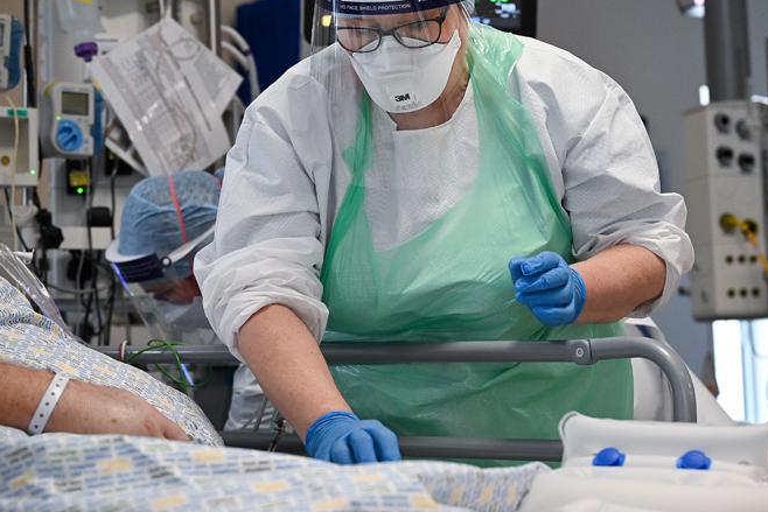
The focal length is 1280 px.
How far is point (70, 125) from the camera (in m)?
3.77
